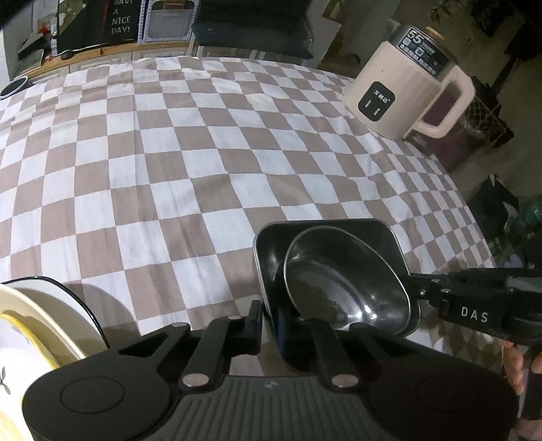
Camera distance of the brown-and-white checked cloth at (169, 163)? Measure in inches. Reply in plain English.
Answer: The brown-and-white checked cloth at (169, 163) has a depth from the camera of 8.9 inches.
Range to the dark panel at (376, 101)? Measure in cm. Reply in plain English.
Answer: Measured from the camera, the dark panel at (376, 101) is 35.4 centimeters away.
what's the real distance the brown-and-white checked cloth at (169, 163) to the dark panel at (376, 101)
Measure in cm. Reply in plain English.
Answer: The straight-line distance between the brown-and-white checked cloth at (169, 163) and the dark panel at (376, 101) is 34.9 centimeters.
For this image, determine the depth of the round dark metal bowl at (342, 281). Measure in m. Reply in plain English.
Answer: In this image, the depth of the round dark metal bowl at (342, 281) is roughly 0.198 meters.
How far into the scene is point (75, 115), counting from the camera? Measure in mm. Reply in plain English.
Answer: The estimated depth of point (75, 115) from the camera is 212 millimeters.
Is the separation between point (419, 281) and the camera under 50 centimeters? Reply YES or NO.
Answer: YES.
